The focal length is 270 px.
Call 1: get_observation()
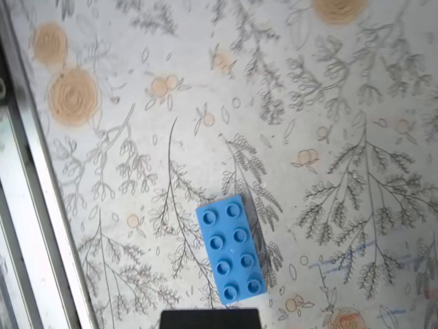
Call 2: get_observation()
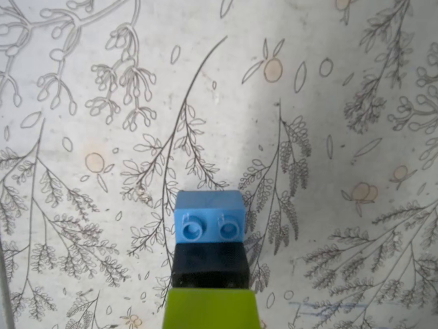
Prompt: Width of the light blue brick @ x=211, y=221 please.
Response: 0.03m

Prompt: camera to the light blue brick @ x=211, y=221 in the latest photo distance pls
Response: 0.12m

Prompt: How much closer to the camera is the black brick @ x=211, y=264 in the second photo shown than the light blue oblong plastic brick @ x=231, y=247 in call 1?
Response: 0.06m

